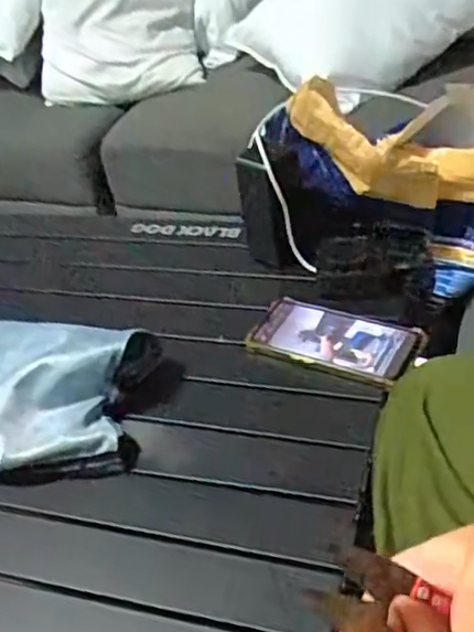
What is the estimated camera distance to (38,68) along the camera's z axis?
149.6 centimetres

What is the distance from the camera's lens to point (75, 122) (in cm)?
141.1

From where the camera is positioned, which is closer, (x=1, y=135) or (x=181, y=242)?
(x=181, y=242)

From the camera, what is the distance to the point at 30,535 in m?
0.565

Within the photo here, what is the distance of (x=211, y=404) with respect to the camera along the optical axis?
25.86 inches

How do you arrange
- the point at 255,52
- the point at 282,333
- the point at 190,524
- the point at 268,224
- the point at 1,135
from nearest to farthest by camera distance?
the point at 190,524 < the point at 282,333 < the point at 268,224 < the point at 255,52 < the point at 1,135

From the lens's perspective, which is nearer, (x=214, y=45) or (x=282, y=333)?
(x=282, y=333)

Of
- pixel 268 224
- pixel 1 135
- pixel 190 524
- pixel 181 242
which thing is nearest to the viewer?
pixel 190 524

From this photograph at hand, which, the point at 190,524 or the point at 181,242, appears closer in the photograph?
the point at 190,524

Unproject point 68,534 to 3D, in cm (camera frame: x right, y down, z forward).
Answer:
(-13.6, 17.7, 55.7)

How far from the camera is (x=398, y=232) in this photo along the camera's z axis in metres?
0.823

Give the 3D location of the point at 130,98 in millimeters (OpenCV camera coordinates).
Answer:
(-207, -422, 1393)

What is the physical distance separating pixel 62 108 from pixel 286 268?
2.557ft

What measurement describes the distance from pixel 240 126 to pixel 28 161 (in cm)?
44.2

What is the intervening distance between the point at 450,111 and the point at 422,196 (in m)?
0.099

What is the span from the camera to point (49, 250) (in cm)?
92.0

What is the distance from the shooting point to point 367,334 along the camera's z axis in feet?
2.229

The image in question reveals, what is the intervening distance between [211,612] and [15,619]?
0.147 metres

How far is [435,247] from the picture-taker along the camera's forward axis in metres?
0.816

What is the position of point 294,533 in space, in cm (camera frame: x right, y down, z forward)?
(4.5, 16.8, 52.7)

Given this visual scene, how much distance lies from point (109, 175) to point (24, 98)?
25.6cm

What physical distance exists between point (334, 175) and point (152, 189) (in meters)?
0.605

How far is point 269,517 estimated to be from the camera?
542 millimetres
